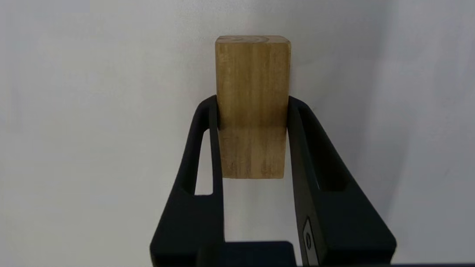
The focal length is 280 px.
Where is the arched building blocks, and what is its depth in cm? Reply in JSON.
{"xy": [251, 105], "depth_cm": 11.4}
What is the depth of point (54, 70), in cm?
15.1
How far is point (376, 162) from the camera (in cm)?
14.9
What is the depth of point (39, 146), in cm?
16.7
